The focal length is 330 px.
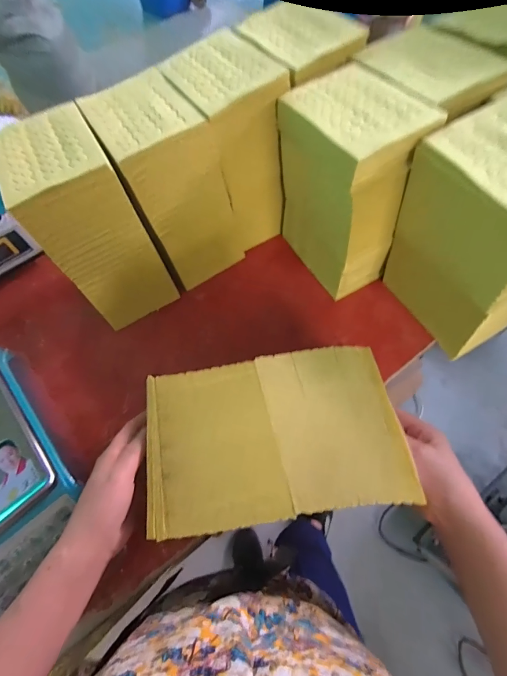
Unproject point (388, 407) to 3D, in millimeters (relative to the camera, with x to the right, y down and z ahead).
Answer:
(138, 71, 339)

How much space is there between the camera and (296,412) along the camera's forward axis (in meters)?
0.34

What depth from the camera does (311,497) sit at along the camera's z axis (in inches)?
12.33

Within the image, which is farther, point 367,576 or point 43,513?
point 367,576

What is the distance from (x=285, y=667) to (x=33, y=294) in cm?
61.8

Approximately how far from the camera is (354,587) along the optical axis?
109.2cm

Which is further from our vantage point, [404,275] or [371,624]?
[371,624]

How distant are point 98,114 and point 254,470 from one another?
0.48 meters

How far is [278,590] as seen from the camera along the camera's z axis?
380 millimetres

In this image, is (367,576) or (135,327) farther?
(367,576)

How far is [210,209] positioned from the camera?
49.2 centimetres

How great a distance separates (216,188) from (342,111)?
0.595 feet

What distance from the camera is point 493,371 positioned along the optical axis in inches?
50.29

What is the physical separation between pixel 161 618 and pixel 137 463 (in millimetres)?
139

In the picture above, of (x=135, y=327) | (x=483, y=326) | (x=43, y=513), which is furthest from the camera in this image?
(x=135, y=327)

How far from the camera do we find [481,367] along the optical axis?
1.28 metres

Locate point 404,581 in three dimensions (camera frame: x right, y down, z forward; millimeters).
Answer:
(483, 776, 1059)

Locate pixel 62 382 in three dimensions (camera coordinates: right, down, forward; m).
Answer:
(-0.276, 0.064, 0.479)

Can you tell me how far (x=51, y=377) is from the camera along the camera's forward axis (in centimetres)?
48.5

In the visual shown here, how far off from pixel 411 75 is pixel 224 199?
0.27 meters

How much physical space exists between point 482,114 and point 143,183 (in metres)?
0.39

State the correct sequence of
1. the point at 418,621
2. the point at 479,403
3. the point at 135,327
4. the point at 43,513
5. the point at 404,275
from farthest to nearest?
the point at 479,403, the point at 418,621, the point at 135,327, the point at 404,275, the point at 43,513

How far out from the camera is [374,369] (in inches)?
14.02
